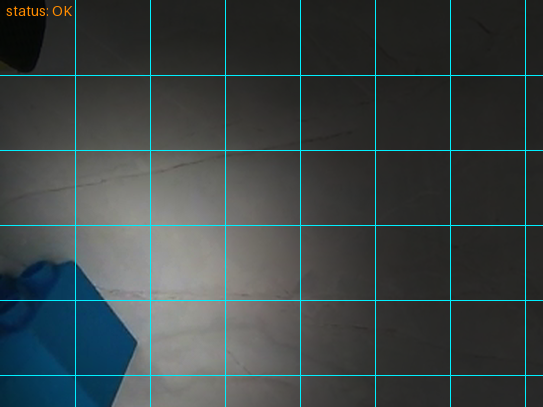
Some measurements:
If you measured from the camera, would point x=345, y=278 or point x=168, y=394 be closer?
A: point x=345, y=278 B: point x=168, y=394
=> A
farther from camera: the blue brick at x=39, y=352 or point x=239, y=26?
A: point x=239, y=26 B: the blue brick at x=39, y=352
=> B
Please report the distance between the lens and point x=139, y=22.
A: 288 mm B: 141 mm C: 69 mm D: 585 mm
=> B
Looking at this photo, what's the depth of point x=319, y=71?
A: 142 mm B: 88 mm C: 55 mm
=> A
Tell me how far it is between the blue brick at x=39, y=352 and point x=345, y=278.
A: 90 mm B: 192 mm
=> A
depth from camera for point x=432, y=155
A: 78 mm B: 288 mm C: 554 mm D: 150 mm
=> D
